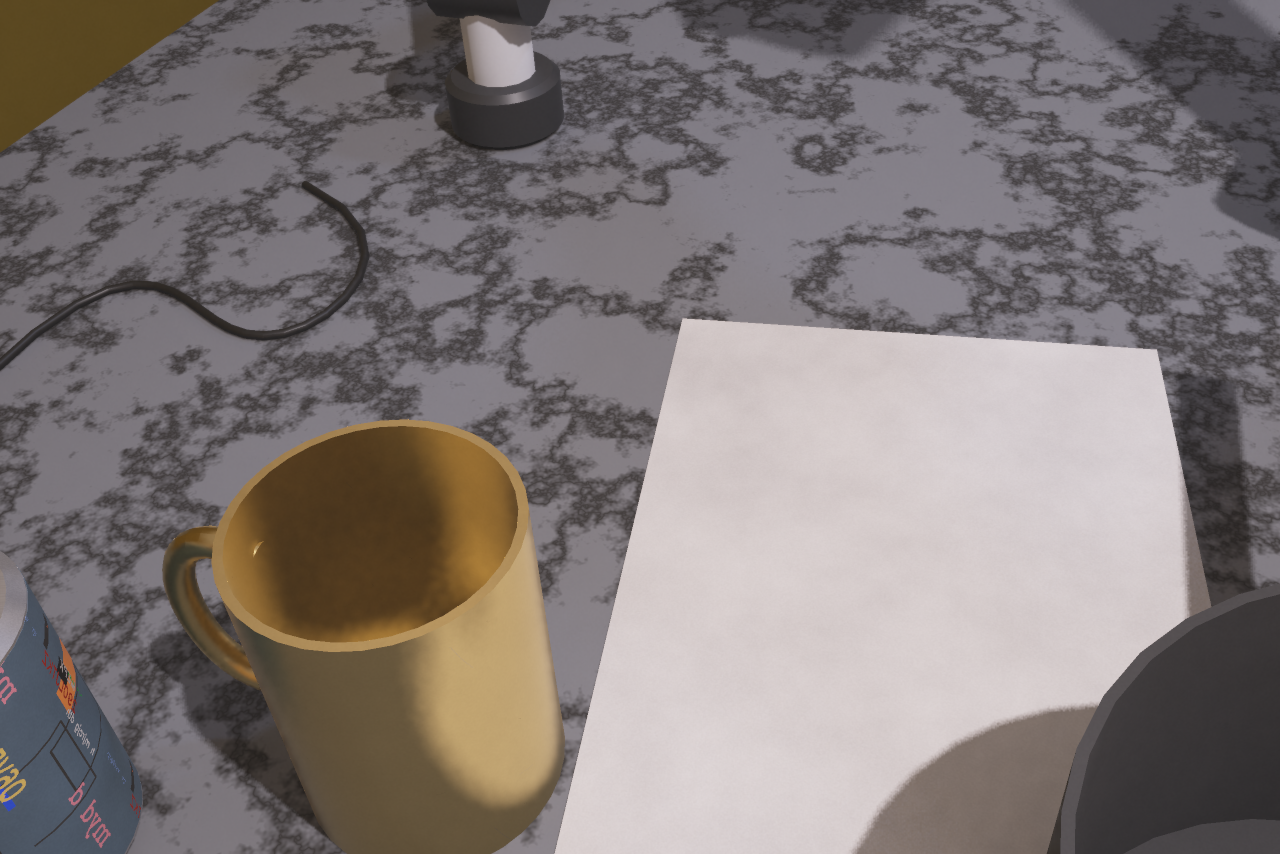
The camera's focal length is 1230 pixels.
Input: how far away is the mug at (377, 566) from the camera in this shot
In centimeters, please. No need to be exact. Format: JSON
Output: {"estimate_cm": 42}
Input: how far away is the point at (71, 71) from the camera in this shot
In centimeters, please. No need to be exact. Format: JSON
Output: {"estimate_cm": 80}
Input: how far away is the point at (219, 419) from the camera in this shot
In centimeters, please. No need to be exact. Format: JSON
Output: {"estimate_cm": 56}
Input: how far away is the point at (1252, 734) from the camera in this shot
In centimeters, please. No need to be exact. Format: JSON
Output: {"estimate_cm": 36}
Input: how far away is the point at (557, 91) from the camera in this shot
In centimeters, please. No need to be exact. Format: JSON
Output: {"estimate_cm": 73}
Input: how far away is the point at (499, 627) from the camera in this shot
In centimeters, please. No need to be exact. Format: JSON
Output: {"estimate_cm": 34}
